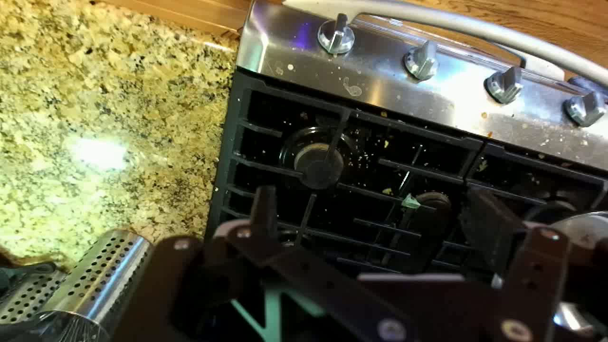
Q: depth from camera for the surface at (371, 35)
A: I'd estimate 49.1 cm.
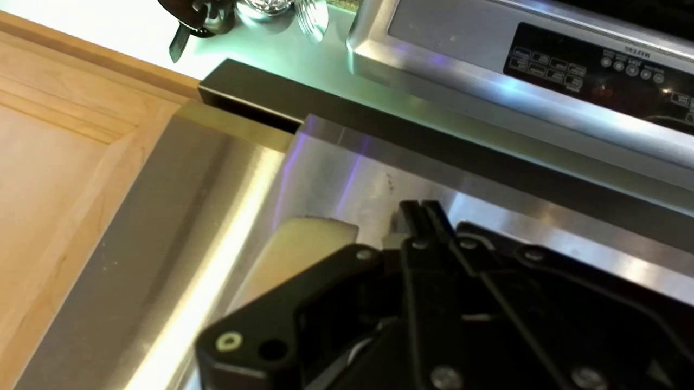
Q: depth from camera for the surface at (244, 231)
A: I'd estimate 20.3 cm.
